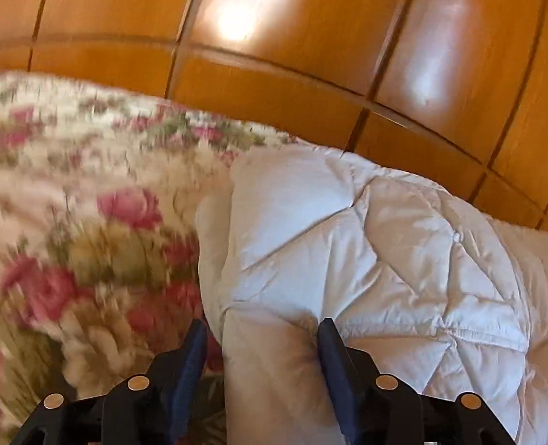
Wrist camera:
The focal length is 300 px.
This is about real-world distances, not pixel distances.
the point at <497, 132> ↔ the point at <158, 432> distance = 33.8in.
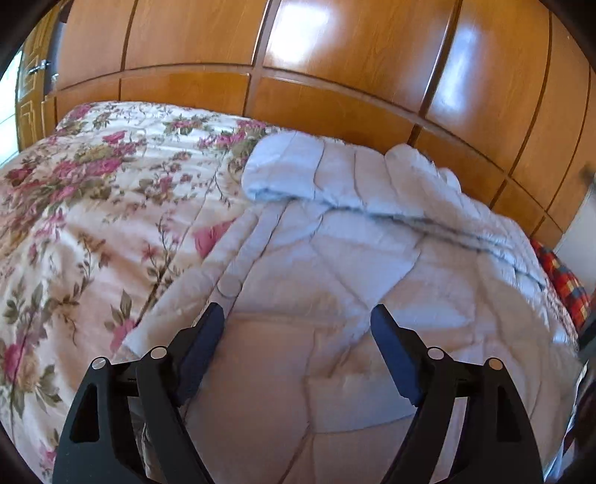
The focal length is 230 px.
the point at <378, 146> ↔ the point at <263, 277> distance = 19.2in.
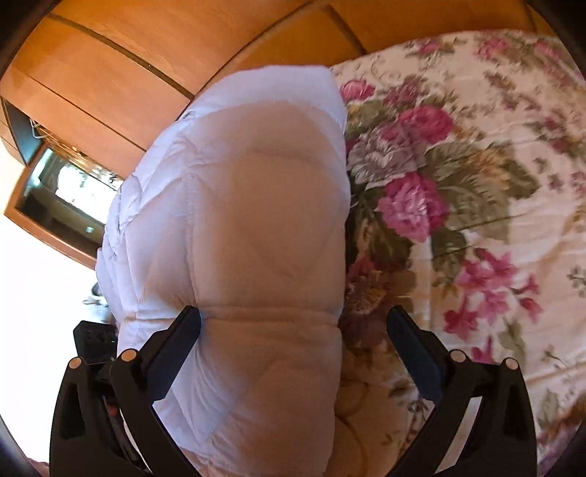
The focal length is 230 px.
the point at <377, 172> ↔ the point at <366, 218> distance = 1.6in.
